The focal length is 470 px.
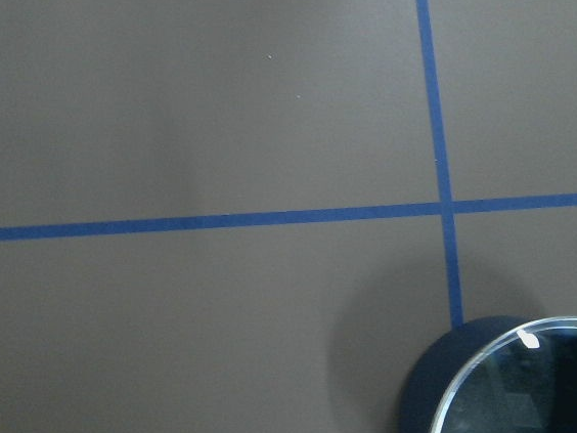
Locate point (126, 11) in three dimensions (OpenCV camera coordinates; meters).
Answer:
(-0.130, -0.164, 0.379)

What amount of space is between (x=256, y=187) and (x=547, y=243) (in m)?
0.237

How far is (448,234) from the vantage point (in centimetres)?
37.5

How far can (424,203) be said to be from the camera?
376 millimetres

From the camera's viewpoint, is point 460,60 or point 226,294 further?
point 460,60

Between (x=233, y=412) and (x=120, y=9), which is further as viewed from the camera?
(x=120, y=9)

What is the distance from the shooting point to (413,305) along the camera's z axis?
36.7cm

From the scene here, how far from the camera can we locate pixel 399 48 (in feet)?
1.270

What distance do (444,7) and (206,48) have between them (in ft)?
0.659

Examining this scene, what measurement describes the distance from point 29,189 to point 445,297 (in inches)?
12.94

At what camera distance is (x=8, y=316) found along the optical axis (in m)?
0.350

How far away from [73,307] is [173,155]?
0.443 feet

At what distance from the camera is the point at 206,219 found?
1.198ft

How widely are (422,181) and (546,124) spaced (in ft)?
0.385

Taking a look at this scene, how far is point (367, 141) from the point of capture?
0.378 m

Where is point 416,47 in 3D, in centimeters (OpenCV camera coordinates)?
(10.6, -13.9, 38.8)

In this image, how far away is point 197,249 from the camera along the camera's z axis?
1.190ft

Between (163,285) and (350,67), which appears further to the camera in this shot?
(350,67)

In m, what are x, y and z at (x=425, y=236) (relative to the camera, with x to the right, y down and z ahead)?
(0.108, 0.016, 0.373)

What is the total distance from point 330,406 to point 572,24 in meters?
0.374

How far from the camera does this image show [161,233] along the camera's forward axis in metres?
0.362
